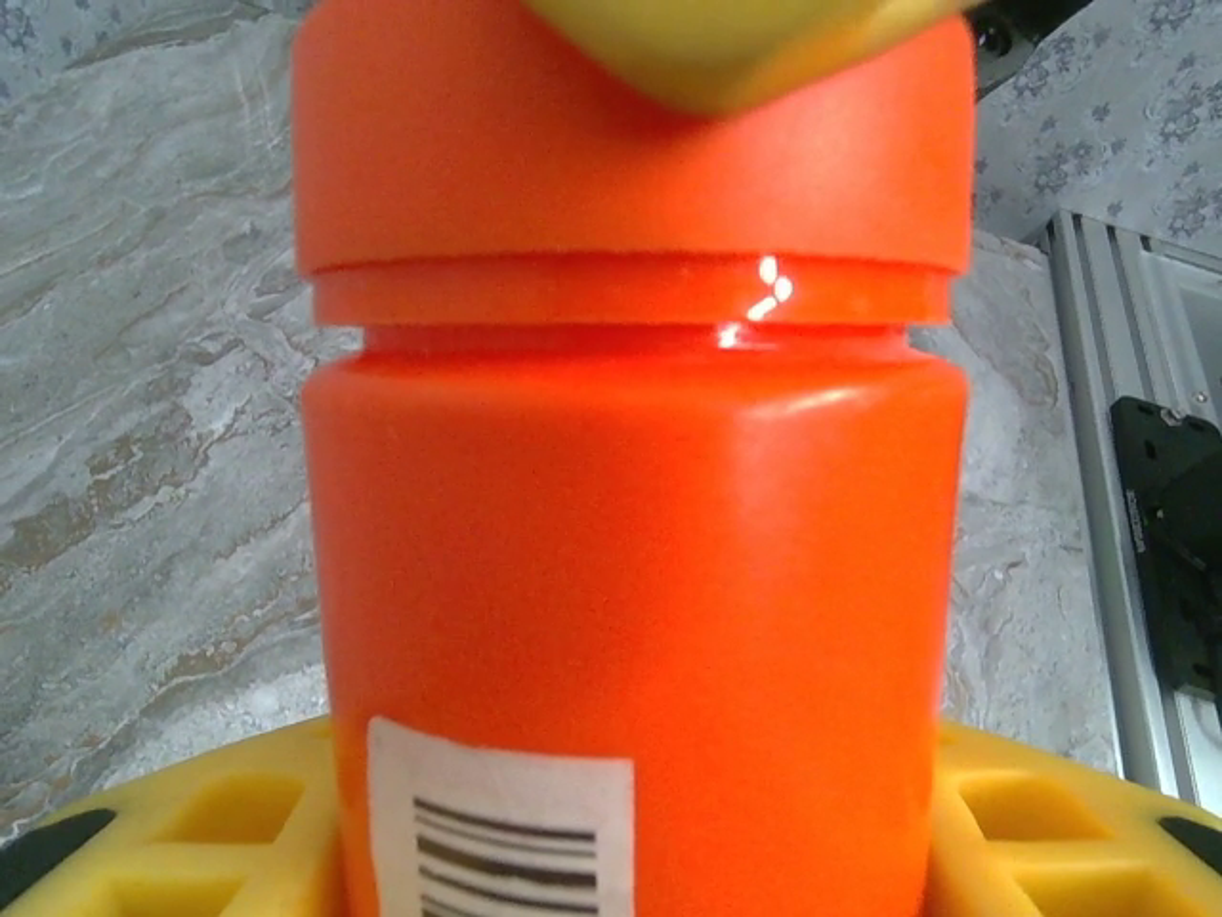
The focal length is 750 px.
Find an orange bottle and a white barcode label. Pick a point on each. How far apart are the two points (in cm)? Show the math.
Orange bottle: pixel (634, 444), depth ~ 4.6 cm
White barcode label: pixel (485, 831), depth ~ 5.4 cm
Offset across the image ~ 3.0 cm
Depth offset = 5.4 - 4.6 = 0.8 cm
Distance = sqrt(offset across the image**2 + depth offset**2) = sqrt(3.0**2 + 0.8**2) = 3.1 cm
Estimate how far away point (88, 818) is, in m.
0.063
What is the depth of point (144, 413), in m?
0.362
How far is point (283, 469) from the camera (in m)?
0.359
